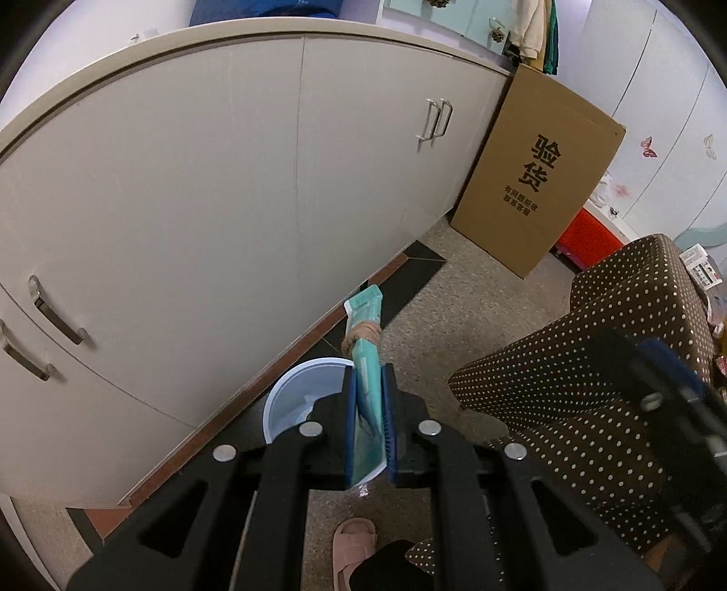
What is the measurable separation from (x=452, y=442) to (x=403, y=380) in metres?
0.75

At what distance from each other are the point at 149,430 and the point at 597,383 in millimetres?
693

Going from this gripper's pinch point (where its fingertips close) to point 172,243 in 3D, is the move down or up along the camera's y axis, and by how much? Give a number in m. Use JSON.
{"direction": "up", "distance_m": 0.101}

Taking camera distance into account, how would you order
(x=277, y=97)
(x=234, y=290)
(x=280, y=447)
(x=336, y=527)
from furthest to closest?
1. (x=336, y=527)
2. (x=234, y=290)
3. (x=277, y=97)
4. (x=280, y=447)

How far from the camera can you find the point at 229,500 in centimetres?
4.8

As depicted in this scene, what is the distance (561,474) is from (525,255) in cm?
110.1

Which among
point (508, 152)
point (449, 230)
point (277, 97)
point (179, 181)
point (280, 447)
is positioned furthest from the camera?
point (449, 230)

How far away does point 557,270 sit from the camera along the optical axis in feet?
4.03

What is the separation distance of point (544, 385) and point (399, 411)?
11.92 inches

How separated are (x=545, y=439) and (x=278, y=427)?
48.6 centimetres

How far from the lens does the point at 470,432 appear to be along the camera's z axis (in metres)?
0.73

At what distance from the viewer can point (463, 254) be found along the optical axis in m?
1.13

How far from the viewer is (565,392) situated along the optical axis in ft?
0.84

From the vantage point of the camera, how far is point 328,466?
0.216 ft

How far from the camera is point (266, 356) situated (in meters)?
0.64

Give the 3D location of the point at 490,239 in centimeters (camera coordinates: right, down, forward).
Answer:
(55.2, -28.4, 112.3)

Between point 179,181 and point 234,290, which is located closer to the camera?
point 179,181

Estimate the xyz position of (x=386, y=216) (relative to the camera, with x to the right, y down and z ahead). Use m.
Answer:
(0.053, -0.222, 0.686)

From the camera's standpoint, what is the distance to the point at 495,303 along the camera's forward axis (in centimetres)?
101.5

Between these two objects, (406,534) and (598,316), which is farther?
(406,534)

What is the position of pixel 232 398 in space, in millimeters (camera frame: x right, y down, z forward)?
(-328, 232, 607)

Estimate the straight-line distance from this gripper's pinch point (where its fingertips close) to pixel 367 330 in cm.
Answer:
2.9

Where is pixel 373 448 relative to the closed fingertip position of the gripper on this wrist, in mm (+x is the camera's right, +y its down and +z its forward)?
(3, 20, -35)

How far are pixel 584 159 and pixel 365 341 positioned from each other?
105.5cm

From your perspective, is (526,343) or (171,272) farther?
(526,343)

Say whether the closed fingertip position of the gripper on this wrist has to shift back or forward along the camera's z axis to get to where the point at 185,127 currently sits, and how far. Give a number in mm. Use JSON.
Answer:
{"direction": "forward", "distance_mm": 44}

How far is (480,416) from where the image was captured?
0.76 meters
